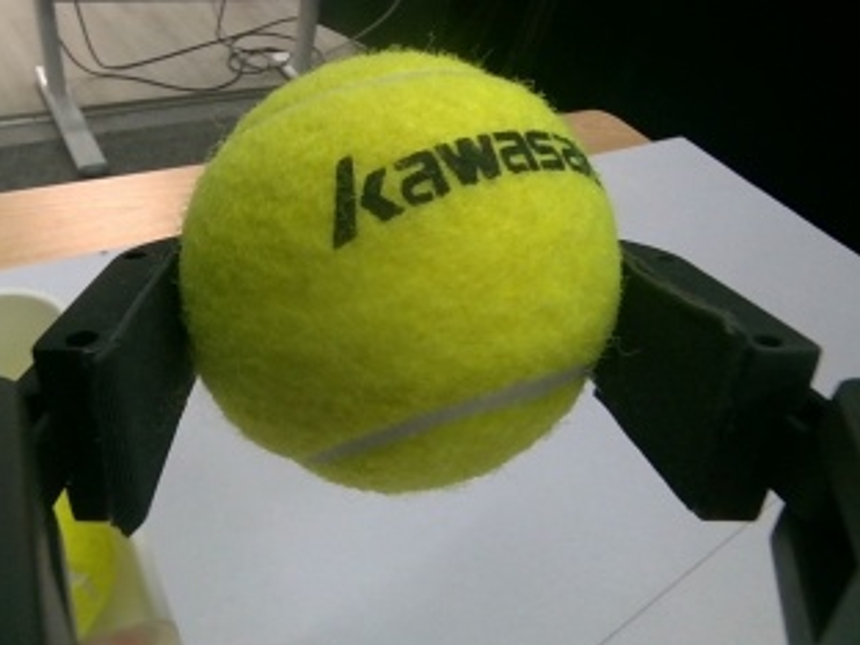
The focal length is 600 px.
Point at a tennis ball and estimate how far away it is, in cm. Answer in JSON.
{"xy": [398, 265], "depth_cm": 7.4}
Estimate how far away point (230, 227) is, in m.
0.082
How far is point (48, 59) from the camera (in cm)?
156.2
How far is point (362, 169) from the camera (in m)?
0.075
